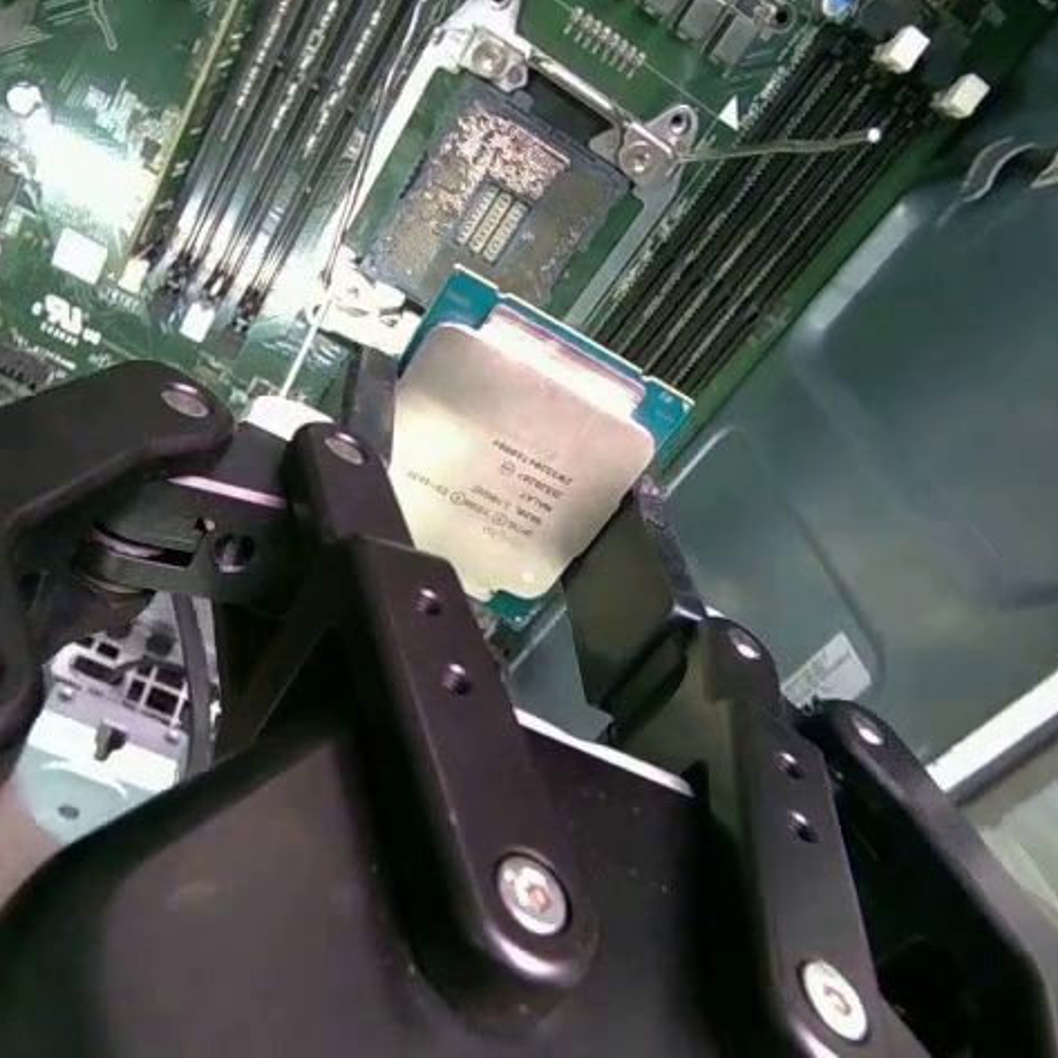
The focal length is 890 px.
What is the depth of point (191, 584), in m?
0.104
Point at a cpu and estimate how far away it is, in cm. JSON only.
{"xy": [524, 459], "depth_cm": 14.4}
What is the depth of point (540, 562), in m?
0.154
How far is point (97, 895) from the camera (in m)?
0.054
